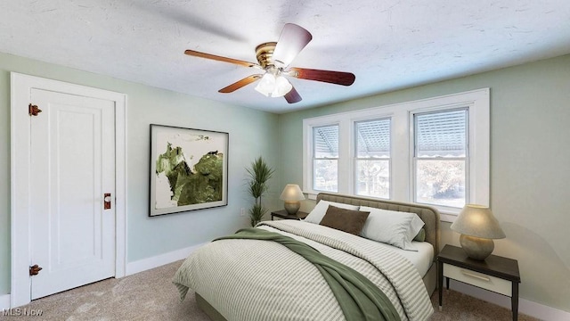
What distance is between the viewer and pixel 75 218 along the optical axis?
2.55 meters

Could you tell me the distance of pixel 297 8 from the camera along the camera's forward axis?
1468 mm

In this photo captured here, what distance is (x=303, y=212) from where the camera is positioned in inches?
159

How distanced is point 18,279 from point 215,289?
2014 millimetres

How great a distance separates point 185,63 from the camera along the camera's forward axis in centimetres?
233

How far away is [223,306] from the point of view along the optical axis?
68.2 inches

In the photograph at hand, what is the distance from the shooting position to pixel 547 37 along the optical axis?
1779 mm

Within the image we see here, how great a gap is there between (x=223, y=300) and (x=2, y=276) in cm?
220

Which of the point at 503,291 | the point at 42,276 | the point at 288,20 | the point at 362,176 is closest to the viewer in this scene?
the point at 288,20

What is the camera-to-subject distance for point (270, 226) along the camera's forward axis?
282 cm

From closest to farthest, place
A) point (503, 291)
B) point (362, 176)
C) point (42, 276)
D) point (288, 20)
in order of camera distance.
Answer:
point (288, 20) → point (503, 291) → point (42, 276) → point (362, 176)

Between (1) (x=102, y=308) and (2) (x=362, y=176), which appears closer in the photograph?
(1) (x=102, y=308)

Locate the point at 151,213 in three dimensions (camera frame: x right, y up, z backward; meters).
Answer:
(-1.71, -0.68, -3.08)

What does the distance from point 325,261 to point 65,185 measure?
2708mm

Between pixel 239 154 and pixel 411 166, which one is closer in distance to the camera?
pixel 411 166

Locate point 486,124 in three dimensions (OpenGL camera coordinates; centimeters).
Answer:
(205, 37, -244)

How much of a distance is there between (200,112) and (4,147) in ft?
6.42

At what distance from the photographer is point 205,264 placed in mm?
2061

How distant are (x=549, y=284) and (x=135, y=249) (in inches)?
168

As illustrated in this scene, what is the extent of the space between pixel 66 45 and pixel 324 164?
334 cm

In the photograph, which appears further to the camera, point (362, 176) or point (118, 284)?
point (362, 176)

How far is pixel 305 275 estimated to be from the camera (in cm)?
164

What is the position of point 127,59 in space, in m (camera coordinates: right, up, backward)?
(-1.47, 0.94, -2.24)
